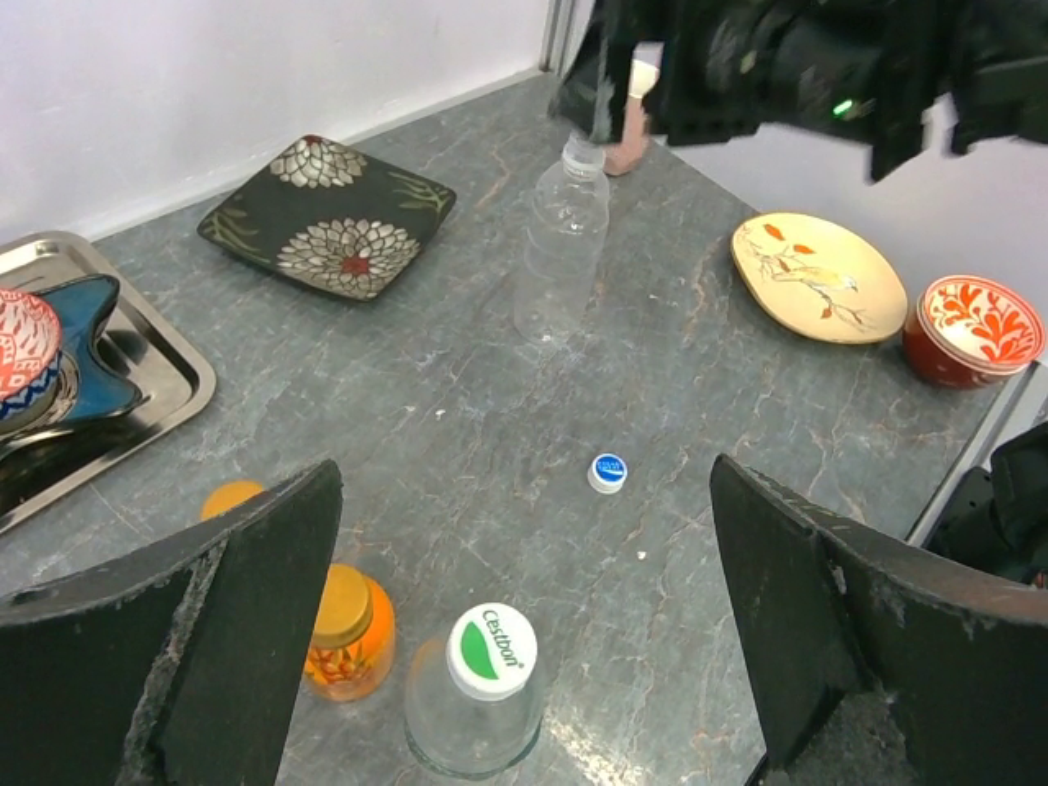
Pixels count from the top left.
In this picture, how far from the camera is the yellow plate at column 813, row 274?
28.6 inches
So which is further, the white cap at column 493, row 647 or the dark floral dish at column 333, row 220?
the dark floral dish
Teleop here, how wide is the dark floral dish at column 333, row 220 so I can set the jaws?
7.5 inches
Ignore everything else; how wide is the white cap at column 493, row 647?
1.2 inches
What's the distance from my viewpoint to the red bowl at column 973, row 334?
26.0 inches
